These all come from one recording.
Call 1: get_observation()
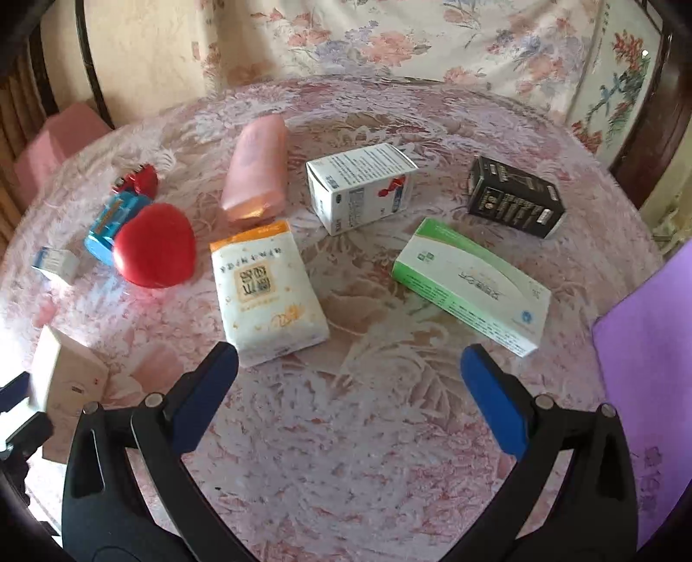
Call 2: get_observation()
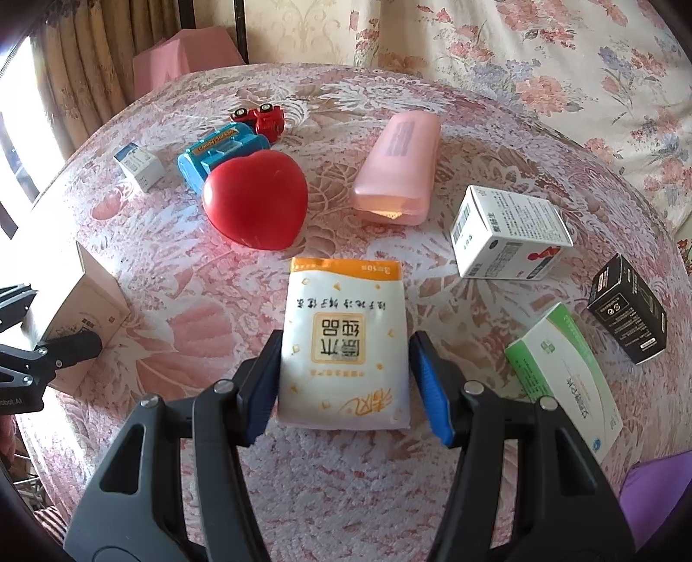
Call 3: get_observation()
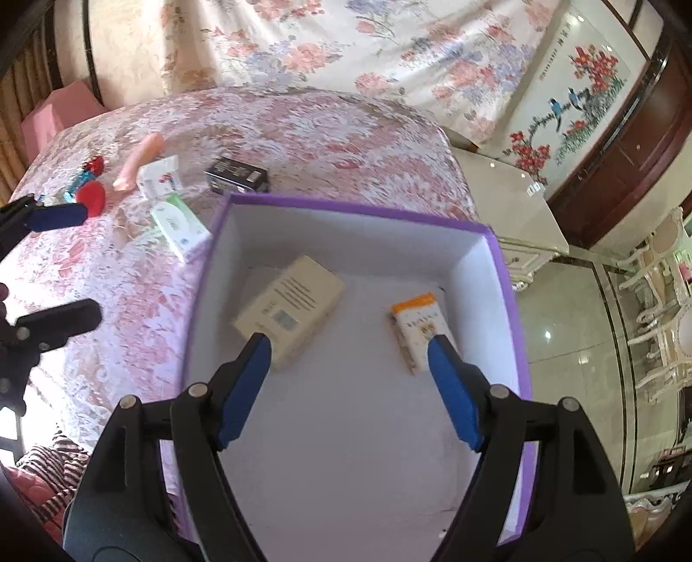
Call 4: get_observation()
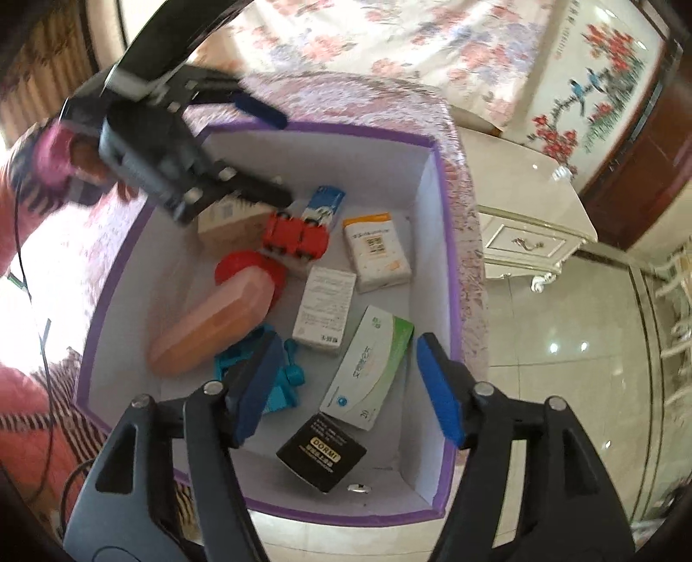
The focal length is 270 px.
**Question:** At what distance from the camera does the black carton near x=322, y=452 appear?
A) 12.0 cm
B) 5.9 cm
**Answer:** A

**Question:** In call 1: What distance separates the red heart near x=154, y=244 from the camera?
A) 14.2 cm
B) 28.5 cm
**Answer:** A

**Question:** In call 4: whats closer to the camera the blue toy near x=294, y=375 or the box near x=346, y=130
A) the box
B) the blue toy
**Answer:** B

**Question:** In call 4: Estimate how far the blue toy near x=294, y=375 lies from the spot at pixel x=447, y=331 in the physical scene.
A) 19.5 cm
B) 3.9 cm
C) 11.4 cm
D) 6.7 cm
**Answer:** C

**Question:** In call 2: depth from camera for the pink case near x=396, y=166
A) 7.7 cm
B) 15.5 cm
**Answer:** B

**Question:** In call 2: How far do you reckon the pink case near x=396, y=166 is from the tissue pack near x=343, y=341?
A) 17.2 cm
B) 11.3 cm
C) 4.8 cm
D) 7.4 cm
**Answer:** B

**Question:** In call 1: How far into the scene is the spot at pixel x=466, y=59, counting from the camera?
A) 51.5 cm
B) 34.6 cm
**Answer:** A

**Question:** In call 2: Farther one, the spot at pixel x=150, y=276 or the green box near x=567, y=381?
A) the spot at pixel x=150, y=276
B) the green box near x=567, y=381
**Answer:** A

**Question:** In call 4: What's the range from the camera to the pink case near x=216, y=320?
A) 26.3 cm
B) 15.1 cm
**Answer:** B

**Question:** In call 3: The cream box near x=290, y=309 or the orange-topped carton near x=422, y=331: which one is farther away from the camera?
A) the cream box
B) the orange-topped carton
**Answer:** B

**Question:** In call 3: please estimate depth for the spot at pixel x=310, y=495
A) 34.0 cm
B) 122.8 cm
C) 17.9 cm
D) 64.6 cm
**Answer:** C

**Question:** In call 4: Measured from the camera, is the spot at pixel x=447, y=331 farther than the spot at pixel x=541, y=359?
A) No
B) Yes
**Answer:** A

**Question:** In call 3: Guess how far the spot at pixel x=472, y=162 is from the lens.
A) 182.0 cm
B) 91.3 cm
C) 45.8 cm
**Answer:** B

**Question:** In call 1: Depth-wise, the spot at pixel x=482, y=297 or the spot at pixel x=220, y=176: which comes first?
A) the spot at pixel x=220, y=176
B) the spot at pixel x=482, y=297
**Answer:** B

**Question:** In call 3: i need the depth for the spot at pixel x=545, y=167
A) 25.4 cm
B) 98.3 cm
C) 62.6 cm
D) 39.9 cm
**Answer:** B

